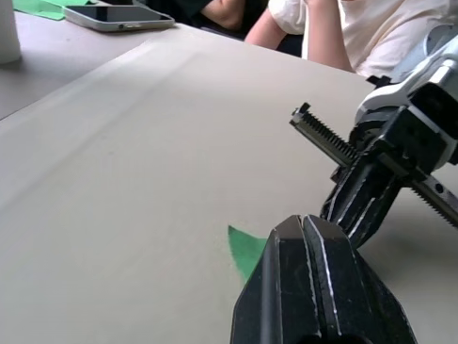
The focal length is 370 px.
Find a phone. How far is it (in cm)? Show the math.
Pixel: (102, 18)
Endpoints: (66, 18), (172, 18)
Apparent size = 172 − 66 = 106 px
Real size ≈ 14.7 cm
Distance = focal length × real size / apparent size = 370 × 14.7 / 106 = 51.3 cm
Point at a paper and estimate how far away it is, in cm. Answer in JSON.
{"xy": [247, 247], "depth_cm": 21.0}
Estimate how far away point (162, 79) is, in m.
0.382
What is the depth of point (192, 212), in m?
0.222
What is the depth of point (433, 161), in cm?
20.5
